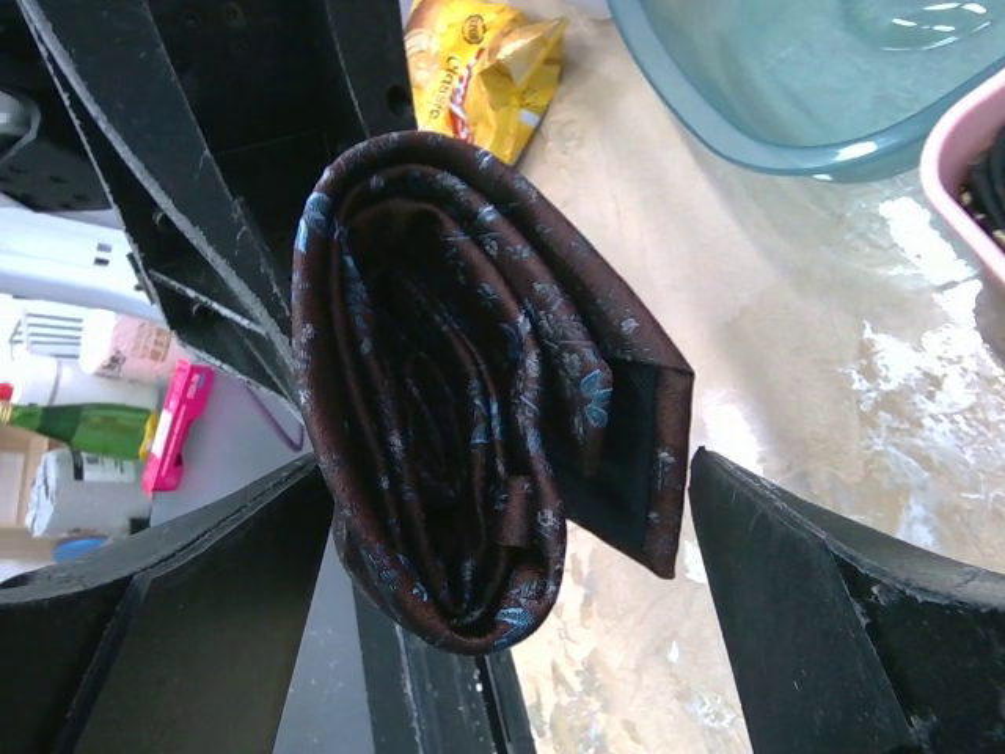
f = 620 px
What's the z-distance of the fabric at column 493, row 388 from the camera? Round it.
The camera is 13 cm from the fabric at column 493, row 388.
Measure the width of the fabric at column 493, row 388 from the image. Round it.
7 cm, roughly.
